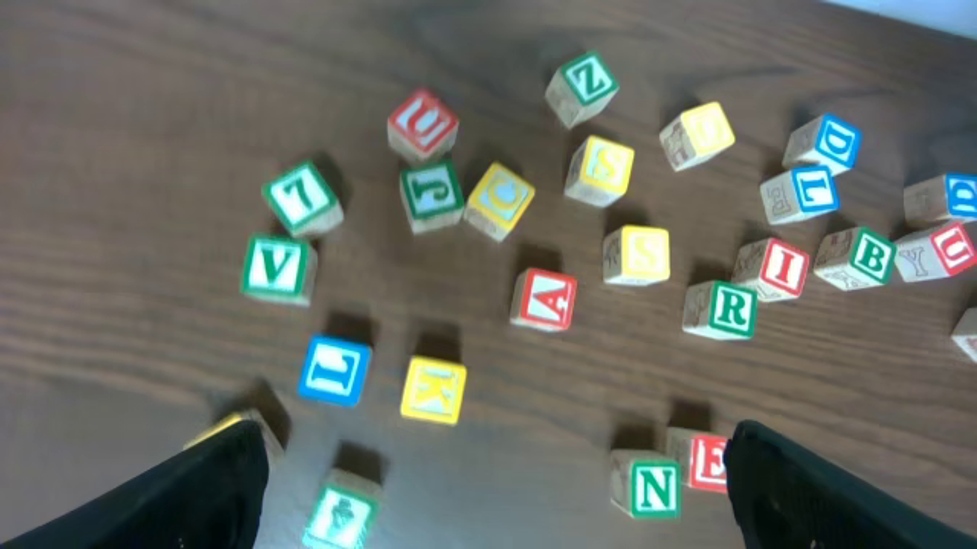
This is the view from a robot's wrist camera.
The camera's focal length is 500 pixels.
### In the real world, how wide is the yellow block seen at (x=435, y=375)?
(A) 1.2 inches (B) 2.4 inches
A

### How far away does the yellow block seen at (x=435, y=375) sit from the point where this was shot?
(A) 10.2 inches (B) 5.2 inches
A

### What's the distance between the yellow block seen at (x=435, y=375) and the cube seen at (x=582, y=90)?
(A) 7.5 inches (B) 30.0 inches (C) 15.0 inches
A

